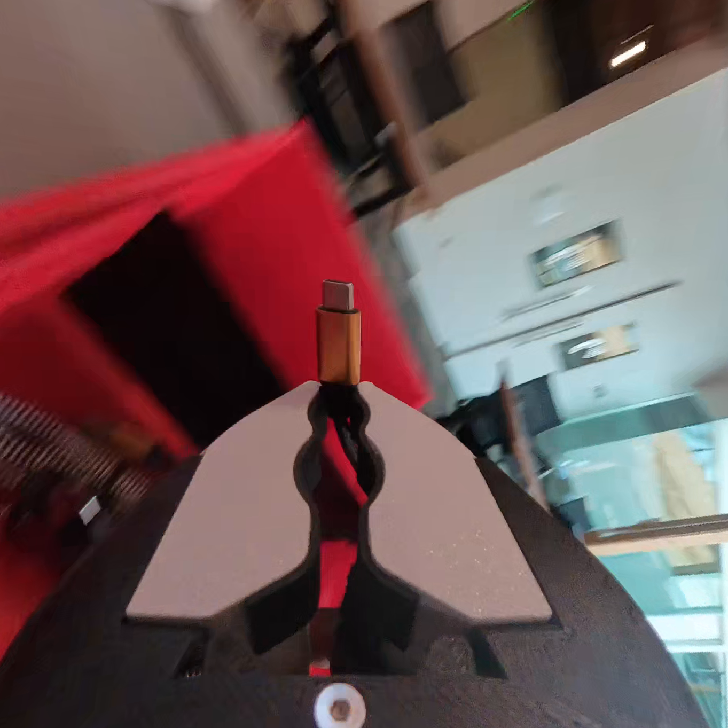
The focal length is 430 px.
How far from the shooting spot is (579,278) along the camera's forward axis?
474.5 cm

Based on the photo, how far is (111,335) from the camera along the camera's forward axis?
0.190 meters

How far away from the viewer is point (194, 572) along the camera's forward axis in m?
0.065

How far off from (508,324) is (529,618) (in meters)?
5.279

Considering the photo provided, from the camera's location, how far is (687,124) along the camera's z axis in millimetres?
4030

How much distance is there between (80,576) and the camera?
0.206 ft

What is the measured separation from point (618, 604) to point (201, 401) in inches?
7.23

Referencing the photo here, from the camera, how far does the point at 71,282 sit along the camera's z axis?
0.178m

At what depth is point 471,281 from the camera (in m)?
4.904

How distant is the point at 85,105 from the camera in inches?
10.18

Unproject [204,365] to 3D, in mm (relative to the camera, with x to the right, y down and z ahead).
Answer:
(-73, 3, 192)

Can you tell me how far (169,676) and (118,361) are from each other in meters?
0.177

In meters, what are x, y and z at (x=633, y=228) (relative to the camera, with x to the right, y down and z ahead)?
(2.541, -1.213, 4.463)

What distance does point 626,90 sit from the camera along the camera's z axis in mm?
4722

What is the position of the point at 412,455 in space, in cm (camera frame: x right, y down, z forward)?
(1.1, 2.2, 9.5)

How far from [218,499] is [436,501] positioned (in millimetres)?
43
